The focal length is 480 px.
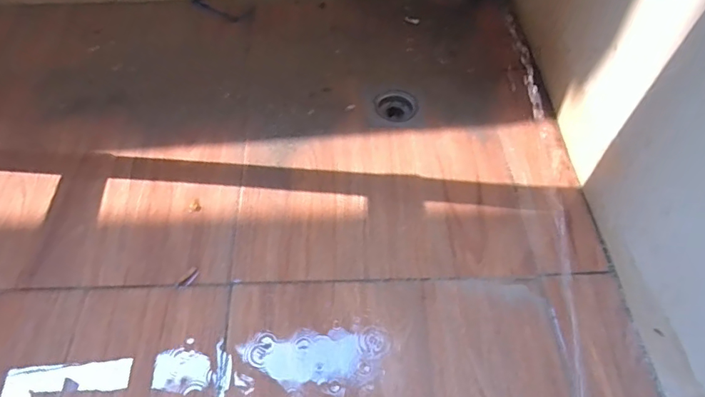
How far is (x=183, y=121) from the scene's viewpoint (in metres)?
0.74

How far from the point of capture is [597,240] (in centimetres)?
63.9

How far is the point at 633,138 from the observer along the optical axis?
0.58 metres

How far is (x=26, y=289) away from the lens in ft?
1.91

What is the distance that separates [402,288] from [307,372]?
154 mm

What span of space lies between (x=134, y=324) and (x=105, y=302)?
0.166 ft

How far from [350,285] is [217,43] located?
0.50 m

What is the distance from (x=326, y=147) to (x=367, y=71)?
178mm

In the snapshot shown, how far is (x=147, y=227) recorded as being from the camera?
24.91 inches

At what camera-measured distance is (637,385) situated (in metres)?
0.54

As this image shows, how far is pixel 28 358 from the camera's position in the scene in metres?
0.52

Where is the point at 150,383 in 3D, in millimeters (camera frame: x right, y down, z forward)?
(-218, 199, 518)

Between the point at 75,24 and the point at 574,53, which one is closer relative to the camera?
the point at 574,53

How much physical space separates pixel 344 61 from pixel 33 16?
54.9cm

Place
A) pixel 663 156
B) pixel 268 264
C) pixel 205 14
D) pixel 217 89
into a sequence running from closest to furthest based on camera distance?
pixel 663 156
pixel 268 264
pixel 217 89
pixel 205 14

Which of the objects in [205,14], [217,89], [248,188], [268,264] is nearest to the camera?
[268,264]

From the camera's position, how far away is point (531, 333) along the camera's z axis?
0.58 m

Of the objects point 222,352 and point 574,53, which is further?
point 574,53

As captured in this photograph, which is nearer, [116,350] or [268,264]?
[116,350]

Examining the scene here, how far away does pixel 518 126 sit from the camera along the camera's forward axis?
2.517ft

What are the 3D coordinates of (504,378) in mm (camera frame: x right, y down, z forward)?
(172, 203, 546)

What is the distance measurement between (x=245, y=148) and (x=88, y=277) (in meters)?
0.27

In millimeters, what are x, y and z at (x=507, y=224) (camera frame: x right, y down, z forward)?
(211, 35, 655)
